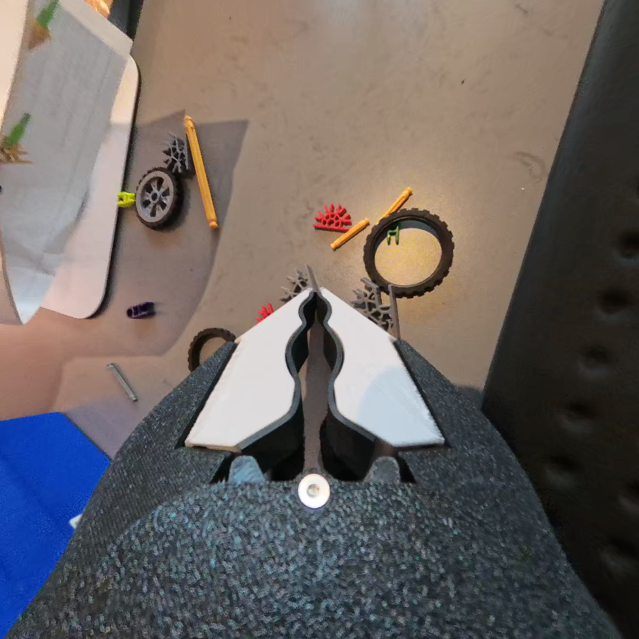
If you stretched a string from the black tyre at [408, 252] straight to the point at [364, 8], how long would it be in centimetres? Don't use digits.
Fifteen centimetres

If you stretched a string from the rod at [351, 234] straight to the point at [272, 375], how long would it be in centimetres? Don't use digits.
Ten centimetres

If you stretched a string from the point at [99, 460] straight to the point at [113, 200], how long would it be in centimetres? Don't use digits.
Twenty-one centimetres

If you stretched a string from the point at [144, 119] straight to the point at [416, 49], how long would it be in centimetres? Don't use digits.
Twenty-one centimetres

Quick one: depth of the black tyre at [408, 252] in centimetres? Don't use digits.
Fifteen centimetres

From the camera, how far is the rod at [351, 234] in centimetres? Don't use digits.
Fifteen centimetres

distance from camera to the point at [348, 310] in centimetres? Don't use digits.
Eleven centimetres

From this vantage point, how far off is the point at [272, 375] in centimetres? Don't use digits.
Eight centimetres

